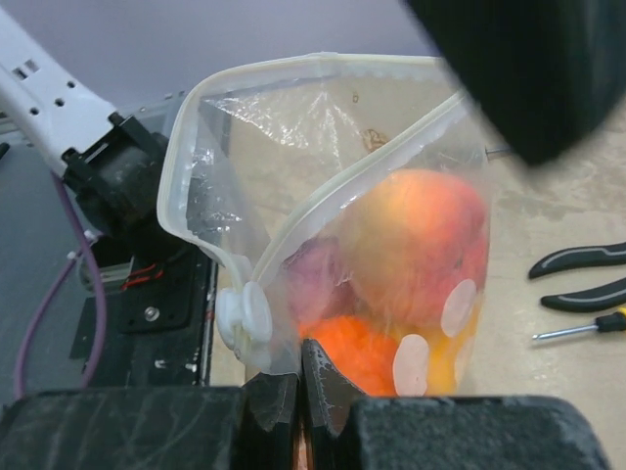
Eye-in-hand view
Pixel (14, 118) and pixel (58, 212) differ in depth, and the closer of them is pixel (14, 118).
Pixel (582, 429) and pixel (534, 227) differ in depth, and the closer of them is pixel (582, 429).
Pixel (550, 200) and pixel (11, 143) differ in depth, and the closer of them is pixel (550, 200).
